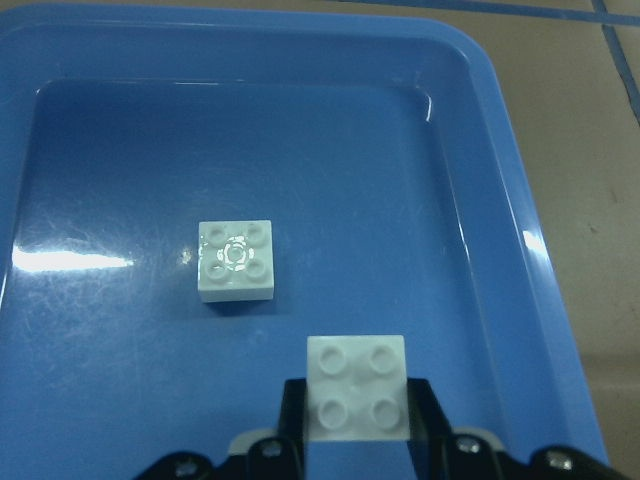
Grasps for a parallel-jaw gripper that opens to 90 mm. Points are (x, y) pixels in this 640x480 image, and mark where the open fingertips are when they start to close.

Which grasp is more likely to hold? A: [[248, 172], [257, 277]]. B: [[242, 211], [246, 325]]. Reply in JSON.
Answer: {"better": "B", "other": "finger_hits_object"}

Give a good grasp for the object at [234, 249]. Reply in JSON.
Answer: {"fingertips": [[176, 267], [295, 265]]}

